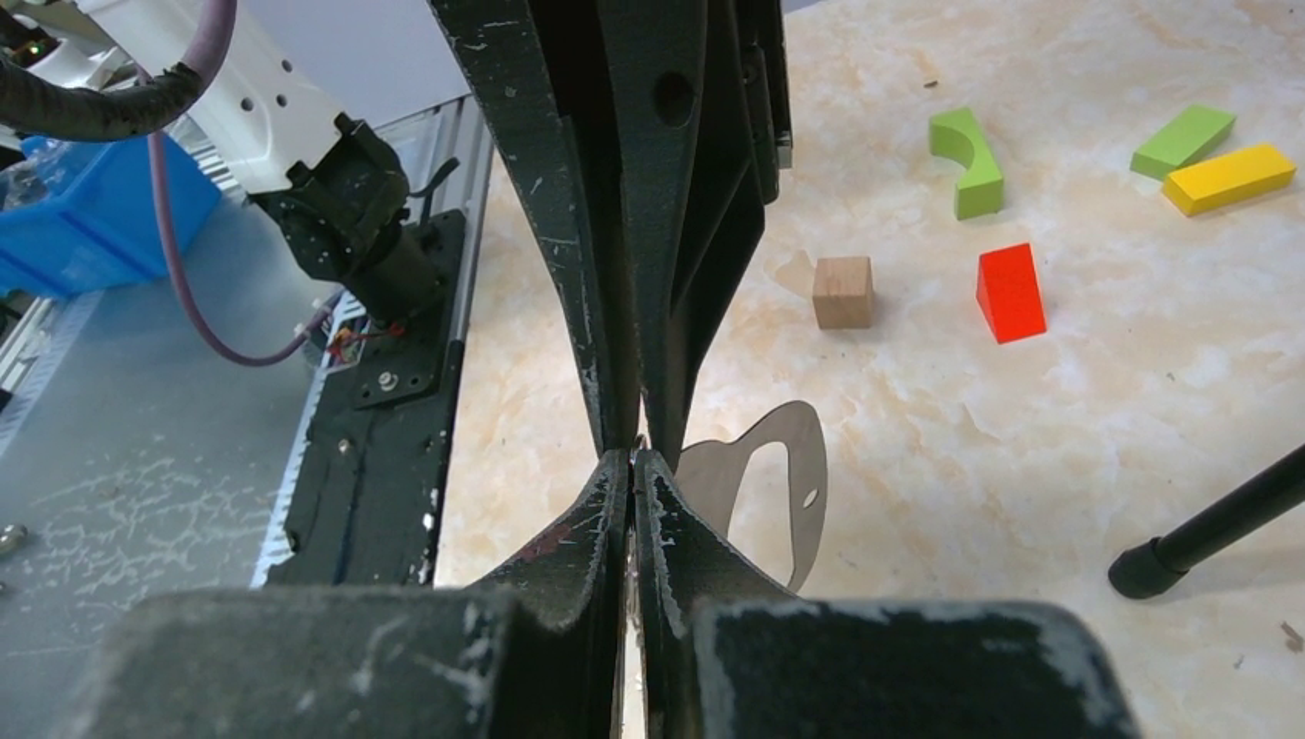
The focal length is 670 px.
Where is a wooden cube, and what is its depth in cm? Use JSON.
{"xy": [845, 280], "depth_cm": 37.3}
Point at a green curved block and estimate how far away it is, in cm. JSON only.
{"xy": [957, 142], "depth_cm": 42.5}
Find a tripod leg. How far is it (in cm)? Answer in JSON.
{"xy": [1153, 565], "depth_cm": 25.4}
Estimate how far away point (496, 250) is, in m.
0.55
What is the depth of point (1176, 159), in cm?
37.1
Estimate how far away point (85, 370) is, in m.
0.64
